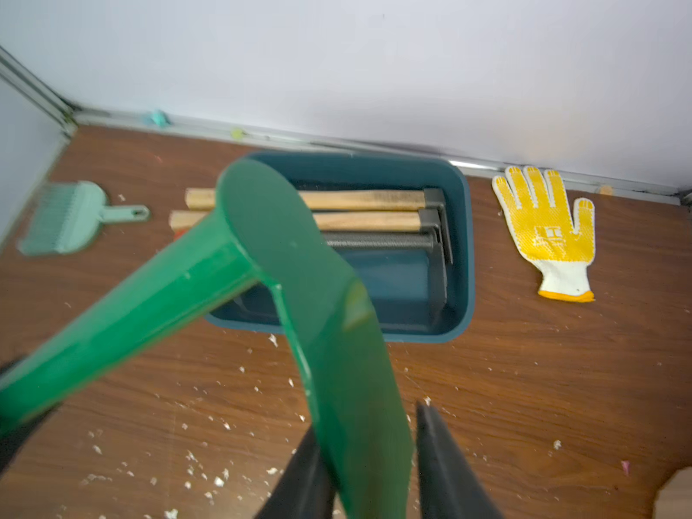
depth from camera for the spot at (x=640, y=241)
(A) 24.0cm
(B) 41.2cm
B
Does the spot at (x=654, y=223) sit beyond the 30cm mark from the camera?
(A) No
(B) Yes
B
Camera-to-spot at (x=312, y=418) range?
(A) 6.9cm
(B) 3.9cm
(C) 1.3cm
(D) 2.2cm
A
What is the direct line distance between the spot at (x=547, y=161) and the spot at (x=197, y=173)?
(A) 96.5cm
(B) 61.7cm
B
